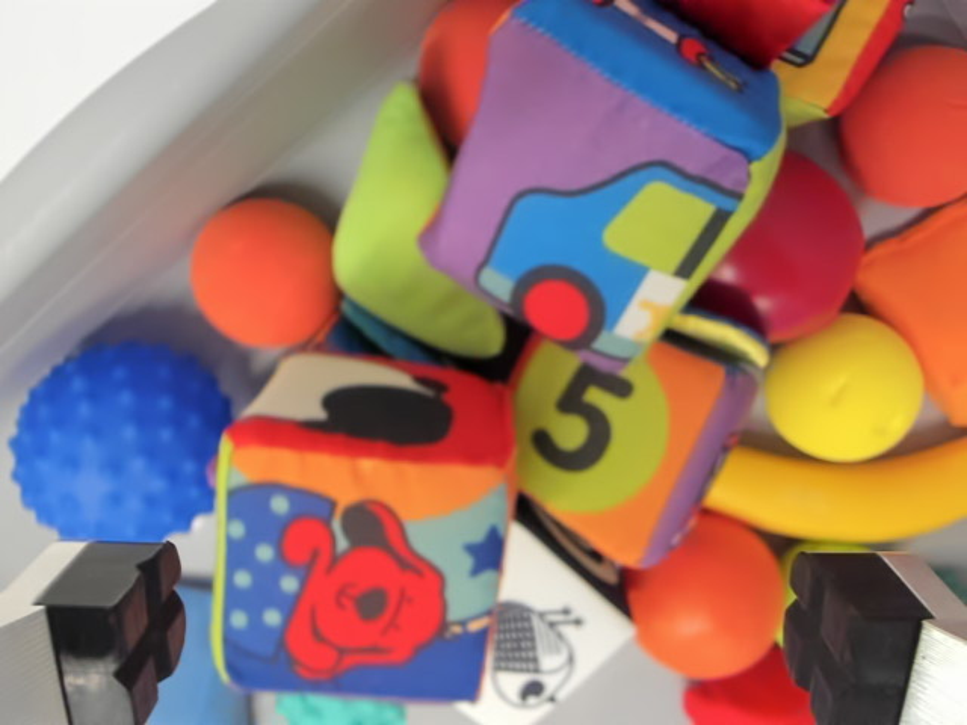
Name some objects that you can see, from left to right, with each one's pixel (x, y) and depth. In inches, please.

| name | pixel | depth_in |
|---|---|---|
| blue spiky ball | [117, 441] | 11.3 |
| orange ball | [262, 274] | 11.4 |
| red dog fabric cube | [364, 505] | 7.9 |
| green fabric toy | [401, 183] | 10.0 |
| orange ball | [452, 68] | 10.5 |
| orange number fabric cube | [626, 461] | 10.7 |
| orange ball | [713, 607] | 12.6 |
| yellow ball | [786, 562] | 14.3 |
| dark red ball | [798, 262] | 10.9 |
| orange fabric toy | [821, 74] | 9.7 |
| yellow ball | [849, 390] | 12.0 |
| orange ball | [904, 138] | 11.2 |
| orange fabric toy | [913, 280] | 12.7 |
| yellow toy banana | [925, 491] | 13.6 |

